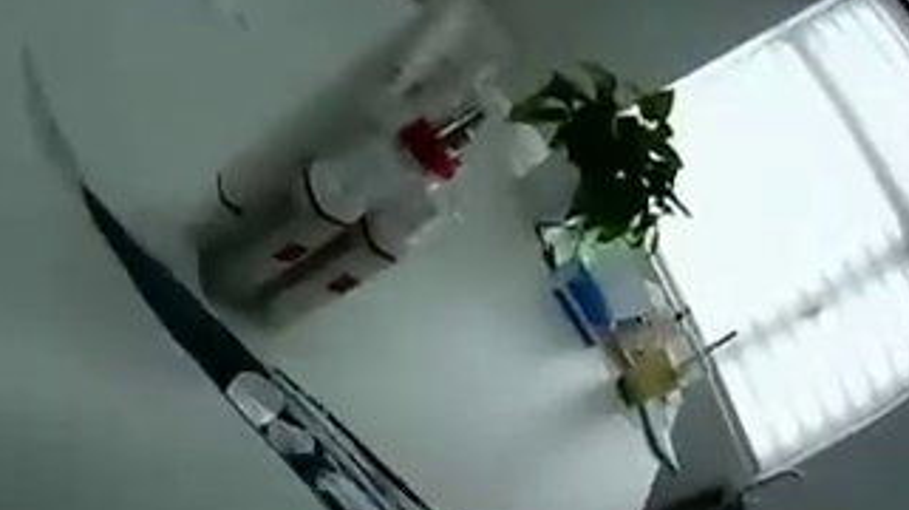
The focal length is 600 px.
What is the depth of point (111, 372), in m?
0.206
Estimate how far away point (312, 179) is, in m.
0.257
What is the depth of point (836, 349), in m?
2.023
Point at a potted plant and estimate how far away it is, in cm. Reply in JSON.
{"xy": [610, 128], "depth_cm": 109.2}
